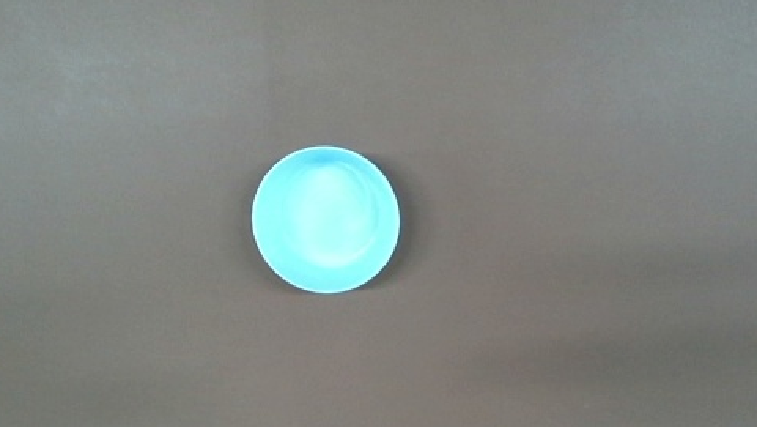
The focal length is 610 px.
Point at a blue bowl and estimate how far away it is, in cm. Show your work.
Position in the image: (328, 219)
Edges: (251, 219), (400, 219)
Size in pixels = 400 - 251 = 149 px
Real size ≈ 12.4 cm
Distance from the camera = focal length · real size / size in pixels = 610 · 12.4 / 149 = 50.8 cm
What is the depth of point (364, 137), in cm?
52.1
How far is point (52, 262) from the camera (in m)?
0.549
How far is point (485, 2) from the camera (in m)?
0.494
